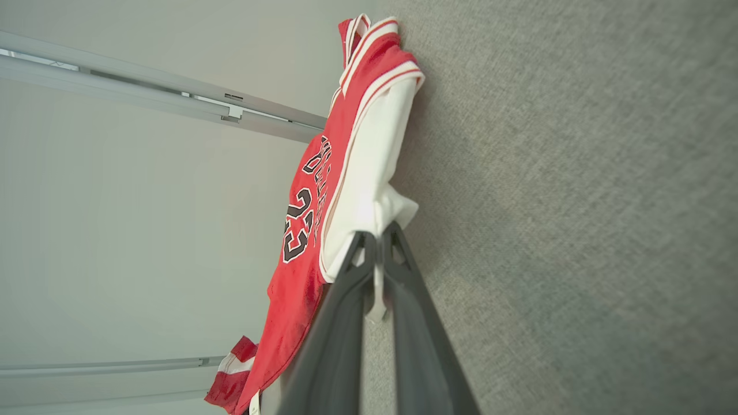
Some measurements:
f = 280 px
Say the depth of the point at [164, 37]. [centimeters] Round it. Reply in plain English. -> 48 centimeters or so.
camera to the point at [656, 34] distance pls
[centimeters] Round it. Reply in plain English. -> Estimated at 7 centimeters.
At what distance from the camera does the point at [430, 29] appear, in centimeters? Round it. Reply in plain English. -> 16 centimeters, roughly.
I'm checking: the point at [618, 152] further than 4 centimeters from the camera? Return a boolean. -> True
